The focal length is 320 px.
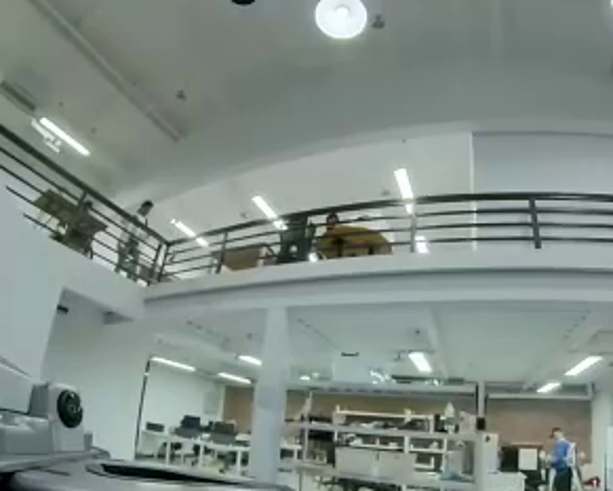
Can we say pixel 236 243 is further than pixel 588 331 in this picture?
Yes

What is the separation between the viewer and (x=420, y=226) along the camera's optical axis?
3.546 metres

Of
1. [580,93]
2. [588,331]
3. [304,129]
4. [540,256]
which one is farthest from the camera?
[304,129]

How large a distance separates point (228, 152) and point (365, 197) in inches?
105.13

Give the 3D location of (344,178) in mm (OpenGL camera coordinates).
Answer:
(688, 1293, -6339)

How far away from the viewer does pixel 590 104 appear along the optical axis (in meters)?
3.182

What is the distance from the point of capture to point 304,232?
4236 millimetres

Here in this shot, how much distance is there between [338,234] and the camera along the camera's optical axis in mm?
3927

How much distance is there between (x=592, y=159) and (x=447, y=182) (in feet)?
8.941

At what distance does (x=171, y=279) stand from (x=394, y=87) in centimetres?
423.8

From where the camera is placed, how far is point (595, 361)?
119.65 inches

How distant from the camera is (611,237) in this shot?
7.939ft

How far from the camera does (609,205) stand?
2.611m

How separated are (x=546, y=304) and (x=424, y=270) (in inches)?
46.36

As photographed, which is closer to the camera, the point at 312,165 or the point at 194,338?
the point at 194,338

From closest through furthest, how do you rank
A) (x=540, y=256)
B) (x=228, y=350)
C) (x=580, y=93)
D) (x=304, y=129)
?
1. (x=540, y=256)
2. (x=580, y=93)
3. (x=304, y=129)
4. (x=228, y=350)

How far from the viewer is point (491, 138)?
383.7cm

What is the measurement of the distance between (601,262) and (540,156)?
70.24 inches

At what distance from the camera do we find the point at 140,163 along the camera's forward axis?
6559 millimetres

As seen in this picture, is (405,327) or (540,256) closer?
(540,256)

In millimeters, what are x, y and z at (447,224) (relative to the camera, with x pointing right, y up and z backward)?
(1510, 297, -3374)

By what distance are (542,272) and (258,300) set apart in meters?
2.914

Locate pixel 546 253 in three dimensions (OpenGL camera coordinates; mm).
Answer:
(2077, 68, -2378)
